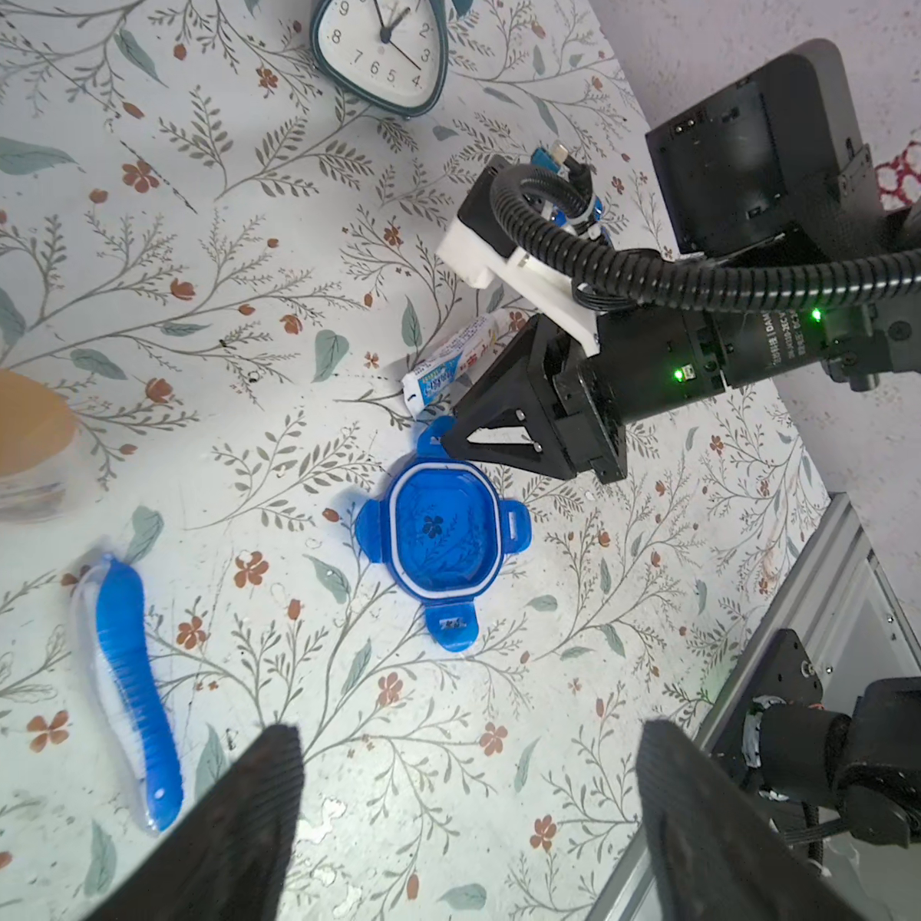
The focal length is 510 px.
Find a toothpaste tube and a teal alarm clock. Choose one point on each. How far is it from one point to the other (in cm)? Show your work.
Toothpaste tube: pixel (424, 381), depth ≈ 31.7 cm
Teal alarm clock: pixel (378, 43), depth ≈ 32.4 cm
Offset in the image plane ≈ 20.3 cm
Depth offset = 32.4 − 31.7 = 0.7 cm
Distance = √(offset in the image plane² + depth offset²) = √(20.3² + 0.7²) = 20.3 cm
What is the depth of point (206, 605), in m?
0.243
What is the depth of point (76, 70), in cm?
26.4
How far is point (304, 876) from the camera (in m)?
0.242
